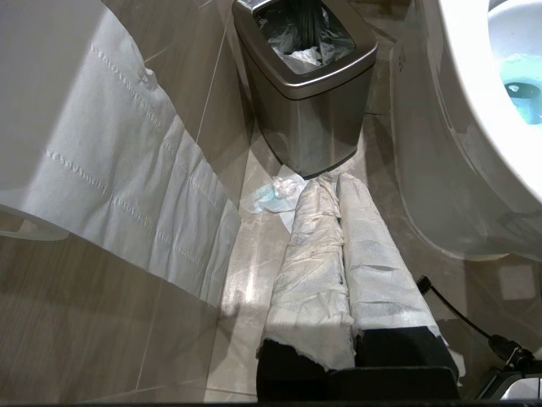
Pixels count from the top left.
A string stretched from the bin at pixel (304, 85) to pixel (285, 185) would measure 0.311 m.
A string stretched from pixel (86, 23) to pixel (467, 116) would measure 0.359 m.
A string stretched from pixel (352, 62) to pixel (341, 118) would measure 0.128 m.
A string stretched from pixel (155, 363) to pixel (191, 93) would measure 0.369 m.
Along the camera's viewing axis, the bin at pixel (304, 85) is 0.561 m out.
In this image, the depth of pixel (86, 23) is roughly 0.193 m.
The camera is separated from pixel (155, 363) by 0.478 m.
